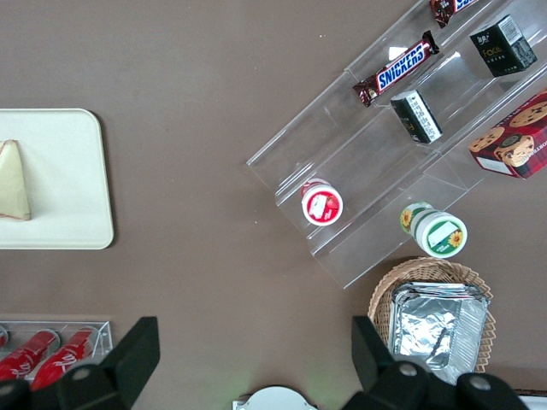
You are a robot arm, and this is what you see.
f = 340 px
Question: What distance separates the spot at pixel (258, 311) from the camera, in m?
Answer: It's 0.663 metres away.

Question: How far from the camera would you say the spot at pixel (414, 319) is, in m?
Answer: 0.578 metres from the camera.

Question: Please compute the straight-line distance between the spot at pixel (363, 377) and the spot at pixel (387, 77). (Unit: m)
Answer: I get 0.442 metres.

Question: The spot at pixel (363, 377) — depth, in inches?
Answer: I'd say 4.9 inches.

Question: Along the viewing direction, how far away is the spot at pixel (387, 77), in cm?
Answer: About 47.5 centimetres.

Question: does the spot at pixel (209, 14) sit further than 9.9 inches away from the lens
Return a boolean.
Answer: True

